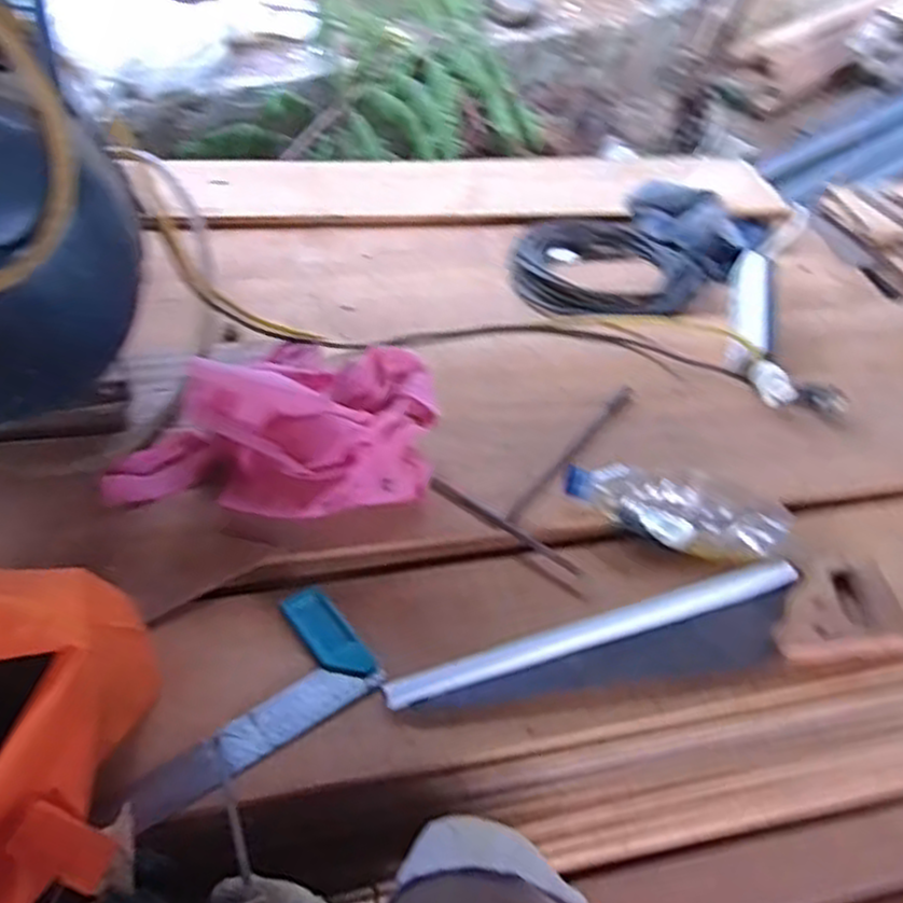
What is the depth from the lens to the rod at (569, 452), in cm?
89.0
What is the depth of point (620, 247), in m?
1.256
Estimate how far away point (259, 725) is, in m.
0.665
